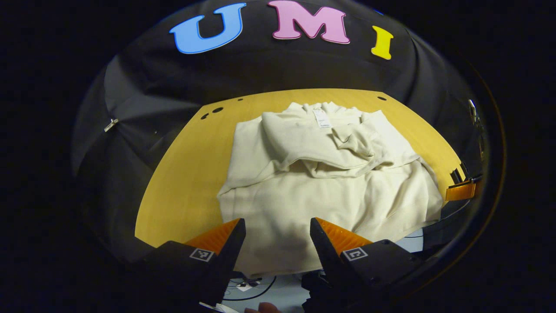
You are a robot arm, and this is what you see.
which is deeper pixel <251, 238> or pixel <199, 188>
pixel <199, 188>

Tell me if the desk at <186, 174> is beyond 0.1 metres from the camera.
yes

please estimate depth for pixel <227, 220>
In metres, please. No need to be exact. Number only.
0.20

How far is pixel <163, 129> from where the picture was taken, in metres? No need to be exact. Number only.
0.57

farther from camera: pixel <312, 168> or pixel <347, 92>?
pixel <347, 92>

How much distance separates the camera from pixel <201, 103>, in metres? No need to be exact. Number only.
0.64

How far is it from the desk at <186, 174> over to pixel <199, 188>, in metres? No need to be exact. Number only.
0.07

